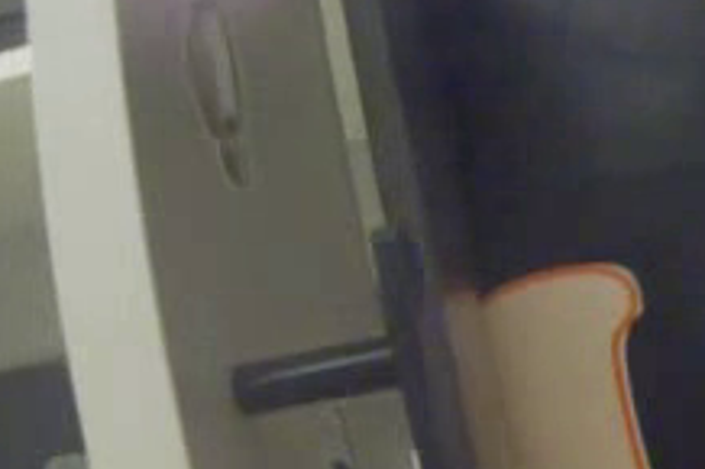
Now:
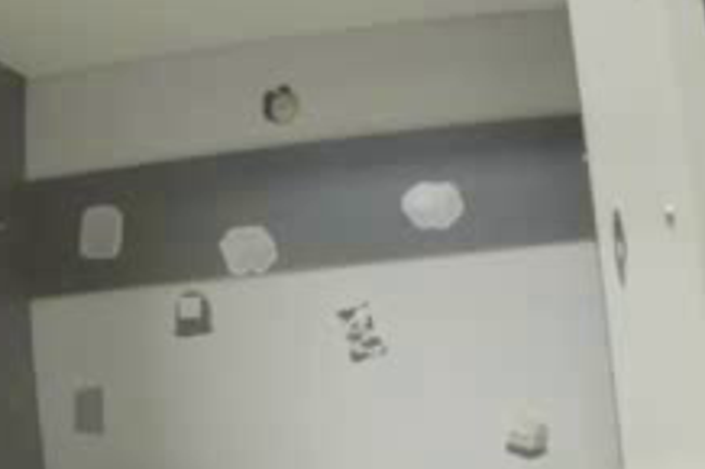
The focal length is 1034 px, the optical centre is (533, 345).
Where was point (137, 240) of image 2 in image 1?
out of view
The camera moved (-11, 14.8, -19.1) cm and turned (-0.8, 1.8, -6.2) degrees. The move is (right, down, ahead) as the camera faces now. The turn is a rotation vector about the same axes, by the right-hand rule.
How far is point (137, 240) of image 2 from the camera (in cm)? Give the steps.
Match in image 1: out of view, so can't triangulate
Depth ~ 84.8 cm
